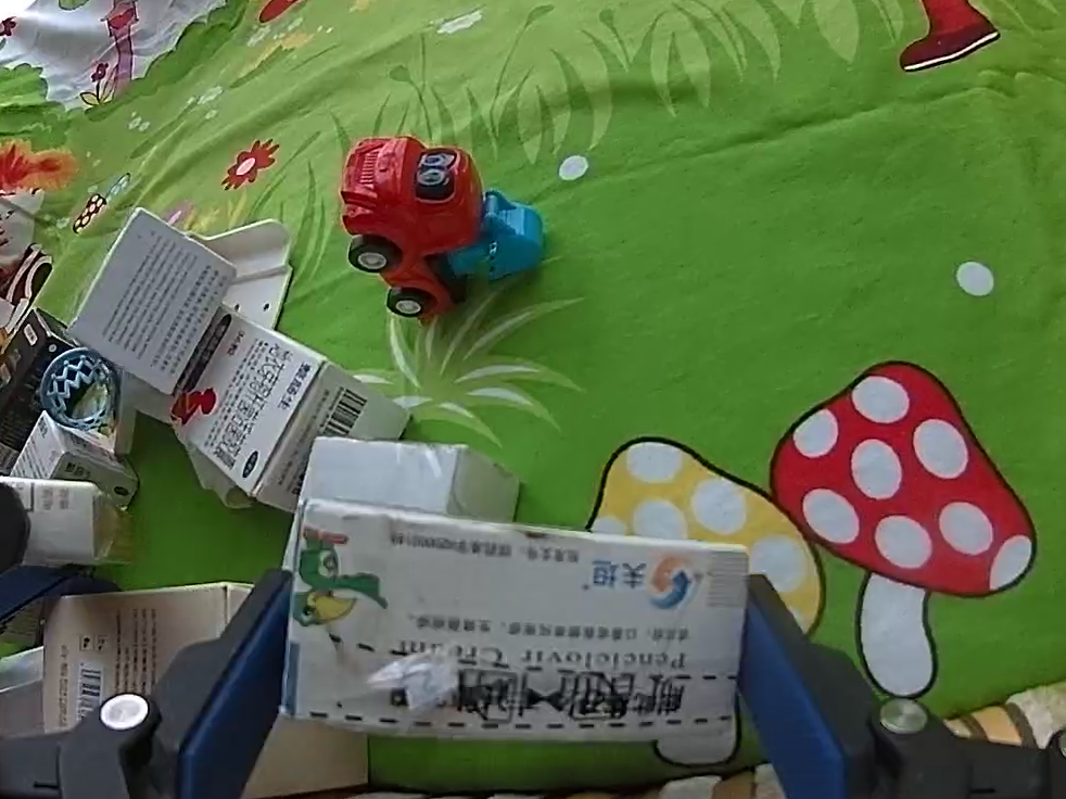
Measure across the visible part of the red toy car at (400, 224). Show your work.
True span ≈ 3.5 cm
Opposite edges: (343, 210), (473, 242)
Apparent span = √((473 − 343)² + (242 − 210)²) = 134 px
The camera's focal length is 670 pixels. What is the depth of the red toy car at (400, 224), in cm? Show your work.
Distance = focal length × true span / apparent span = 670 × 3.5 / 134 = 17.5 cm
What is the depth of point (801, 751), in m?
0.075
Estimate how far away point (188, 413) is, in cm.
18.1
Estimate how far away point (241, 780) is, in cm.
7.6
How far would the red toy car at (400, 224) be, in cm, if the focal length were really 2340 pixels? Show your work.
Distance = focal length × true span / apparent span = 2340 × 3.5 / 134 = 61.1 cm
